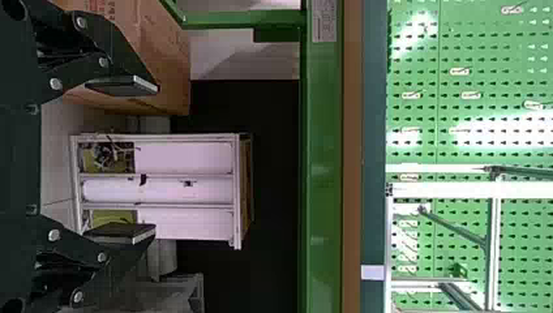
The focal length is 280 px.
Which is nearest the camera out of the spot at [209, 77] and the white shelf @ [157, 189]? white shelf @ [157, 189]
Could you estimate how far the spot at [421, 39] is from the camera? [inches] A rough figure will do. 47
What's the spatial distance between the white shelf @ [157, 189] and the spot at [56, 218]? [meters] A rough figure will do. 0.30
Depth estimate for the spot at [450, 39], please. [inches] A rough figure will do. 46
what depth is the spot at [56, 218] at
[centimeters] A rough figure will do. 84
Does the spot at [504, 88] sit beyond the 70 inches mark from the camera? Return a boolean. false
